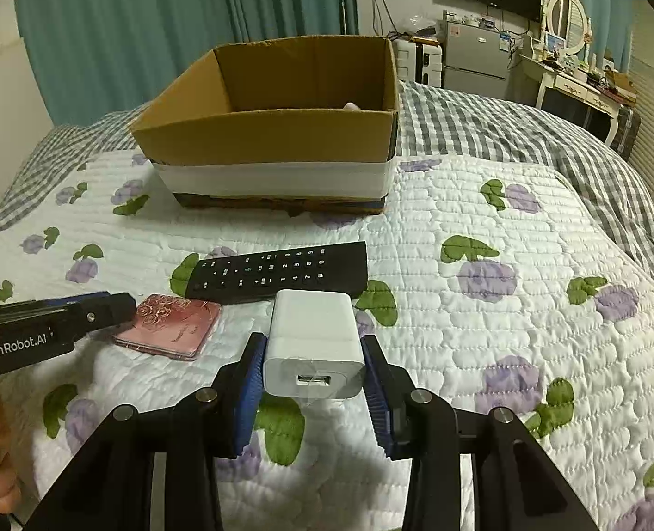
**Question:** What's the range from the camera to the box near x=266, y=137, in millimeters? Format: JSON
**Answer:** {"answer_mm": 183}

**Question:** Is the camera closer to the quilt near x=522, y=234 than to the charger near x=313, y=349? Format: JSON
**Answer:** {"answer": false}

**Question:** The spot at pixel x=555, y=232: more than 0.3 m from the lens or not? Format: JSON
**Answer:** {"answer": false}

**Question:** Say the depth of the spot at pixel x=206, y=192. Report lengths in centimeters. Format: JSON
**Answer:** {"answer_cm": 24.1}

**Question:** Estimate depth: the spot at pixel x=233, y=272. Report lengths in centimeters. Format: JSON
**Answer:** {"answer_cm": 21.3}

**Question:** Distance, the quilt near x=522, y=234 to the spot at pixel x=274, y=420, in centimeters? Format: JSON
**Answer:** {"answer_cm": 23.9}

